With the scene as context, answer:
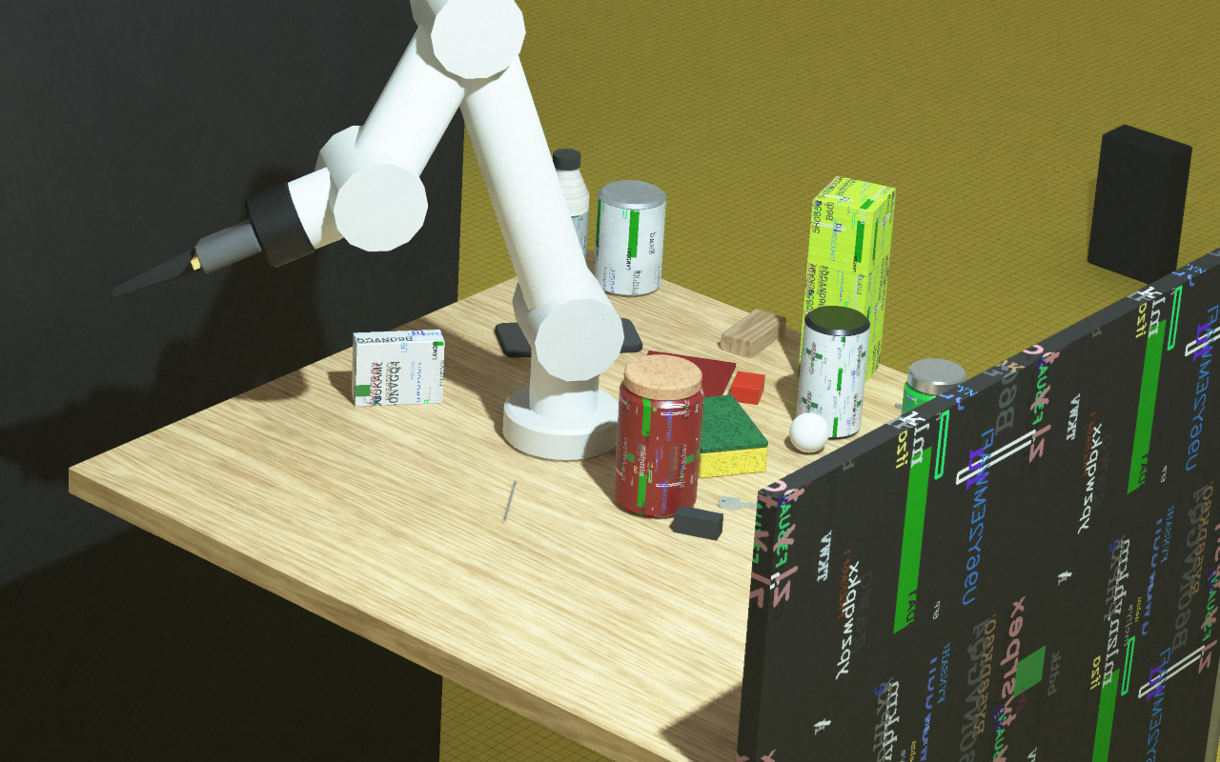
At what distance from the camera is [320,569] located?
3.364 metres

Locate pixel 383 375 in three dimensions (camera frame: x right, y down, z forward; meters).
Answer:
(-0.228, -0.005, 3.661)

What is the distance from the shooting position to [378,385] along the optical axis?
366.4cm

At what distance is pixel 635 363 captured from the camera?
11.387ft

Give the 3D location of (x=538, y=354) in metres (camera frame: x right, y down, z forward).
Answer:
(-0.069, -0.025, 3.533)

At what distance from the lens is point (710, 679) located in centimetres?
322.1

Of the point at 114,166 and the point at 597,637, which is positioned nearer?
the point at 597,637

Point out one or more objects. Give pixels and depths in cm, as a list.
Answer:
- can [629,238]: 391.1 cm
- sponge [729,440]: 357.2 cm

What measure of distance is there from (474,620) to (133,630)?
0.790m

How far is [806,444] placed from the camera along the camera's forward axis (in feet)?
11.852

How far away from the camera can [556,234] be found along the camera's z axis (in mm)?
3499

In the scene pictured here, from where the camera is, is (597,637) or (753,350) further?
(753,350)

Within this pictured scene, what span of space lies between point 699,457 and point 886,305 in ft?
8.750

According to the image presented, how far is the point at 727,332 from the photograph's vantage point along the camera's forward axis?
383.2cm

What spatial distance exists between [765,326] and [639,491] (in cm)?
43.4

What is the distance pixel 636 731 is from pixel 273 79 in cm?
102.7

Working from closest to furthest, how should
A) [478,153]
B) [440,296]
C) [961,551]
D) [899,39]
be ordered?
[961,551]
[478,153]
[440,296]
[899,39]

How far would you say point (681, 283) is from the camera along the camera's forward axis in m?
6.160
